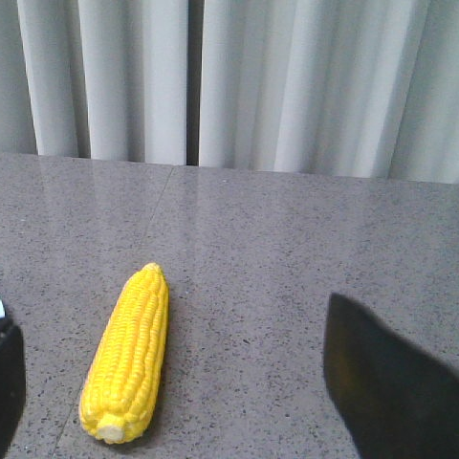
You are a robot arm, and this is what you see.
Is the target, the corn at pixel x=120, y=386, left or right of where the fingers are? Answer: left
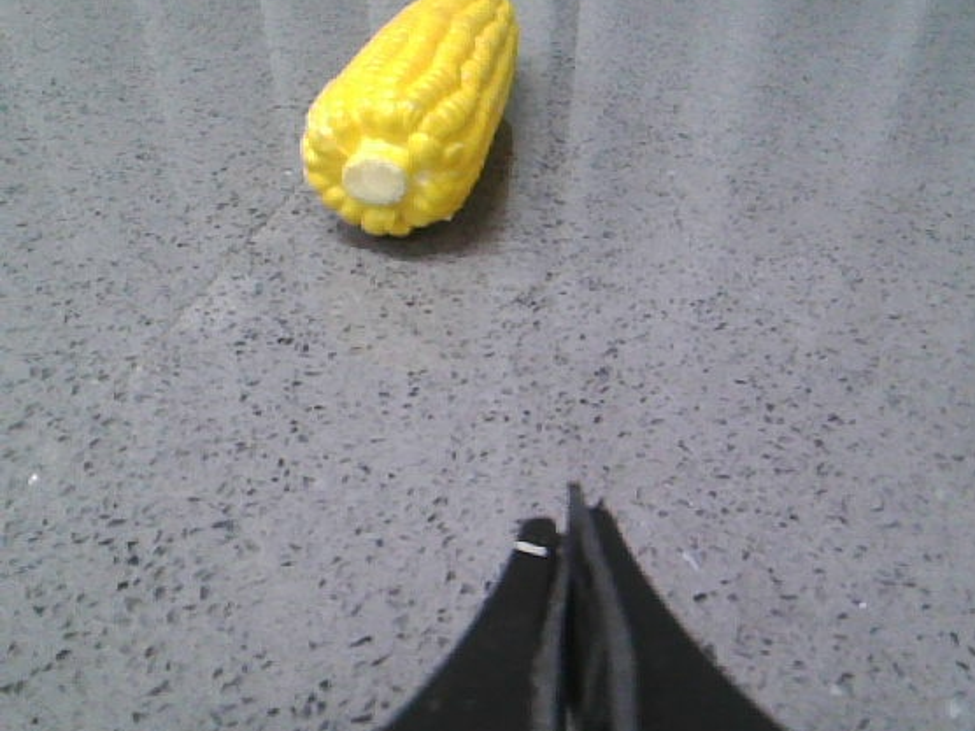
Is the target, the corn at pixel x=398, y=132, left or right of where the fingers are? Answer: left
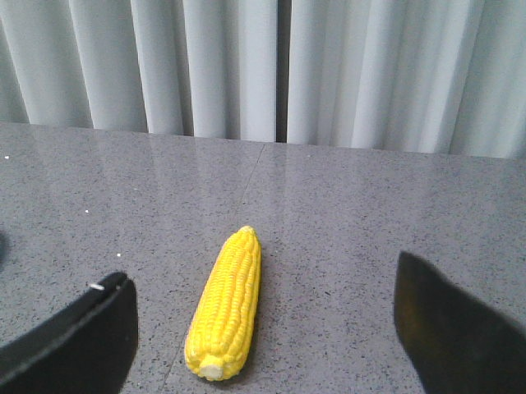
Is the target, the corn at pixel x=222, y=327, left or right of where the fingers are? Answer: left
